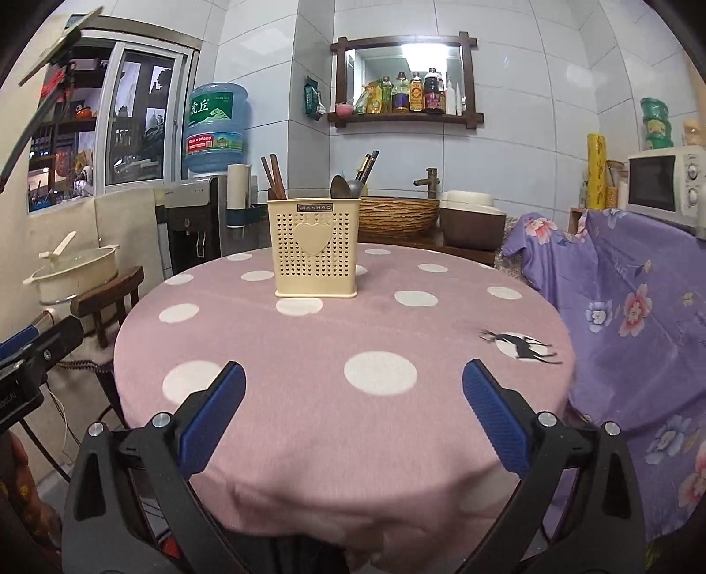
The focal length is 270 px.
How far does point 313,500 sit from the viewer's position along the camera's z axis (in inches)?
4.99

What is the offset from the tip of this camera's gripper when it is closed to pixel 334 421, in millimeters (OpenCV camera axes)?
(-16, 69, 64)

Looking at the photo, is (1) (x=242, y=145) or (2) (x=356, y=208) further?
(1) (x=242, y=145)

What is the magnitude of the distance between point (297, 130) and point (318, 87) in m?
0.325

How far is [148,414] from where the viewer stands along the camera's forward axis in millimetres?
166

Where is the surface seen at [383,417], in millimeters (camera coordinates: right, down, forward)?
(23, 105, 197)

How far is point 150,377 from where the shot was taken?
21.3 cm

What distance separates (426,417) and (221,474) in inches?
6.37

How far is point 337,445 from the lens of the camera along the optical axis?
0.170 meters

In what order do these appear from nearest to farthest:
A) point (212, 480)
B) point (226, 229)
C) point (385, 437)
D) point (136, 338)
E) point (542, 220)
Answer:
point (212, 480)
point (385, 437)
point (136, 338)
point (542, 220)
point (226, 229)

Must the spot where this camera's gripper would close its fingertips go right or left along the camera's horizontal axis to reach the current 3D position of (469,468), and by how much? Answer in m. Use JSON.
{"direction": "right", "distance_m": 0.079}

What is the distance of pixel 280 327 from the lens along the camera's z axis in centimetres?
33.6

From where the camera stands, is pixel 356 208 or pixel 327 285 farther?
pixel 327 285

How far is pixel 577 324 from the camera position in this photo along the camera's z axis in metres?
0.646

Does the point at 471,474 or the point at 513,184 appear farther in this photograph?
the point at 513,184

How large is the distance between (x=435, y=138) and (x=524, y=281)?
81.0 centimetres

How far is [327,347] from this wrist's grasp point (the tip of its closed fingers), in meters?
0.173

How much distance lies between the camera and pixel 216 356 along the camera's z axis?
0.869 ft

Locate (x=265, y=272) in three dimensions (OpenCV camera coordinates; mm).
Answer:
(-187, -28, 557)

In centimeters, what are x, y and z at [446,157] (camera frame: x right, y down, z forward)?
(44.7, -61.6, 114.9)

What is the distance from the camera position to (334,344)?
30.4cm

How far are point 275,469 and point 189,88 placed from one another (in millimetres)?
1486

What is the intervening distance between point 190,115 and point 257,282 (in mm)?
885

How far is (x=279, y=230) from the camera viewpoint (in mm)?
395

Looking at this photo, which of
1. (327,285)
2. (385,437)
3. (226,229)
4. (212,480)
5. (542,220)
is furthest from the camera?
(226,229)

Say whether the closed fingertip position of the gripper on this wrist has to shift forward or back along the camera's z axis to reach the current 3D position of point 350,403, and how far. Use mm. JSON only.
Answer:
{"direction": "forward", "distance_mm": 85}

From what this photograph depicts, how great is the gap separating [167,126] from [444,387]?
1.386m
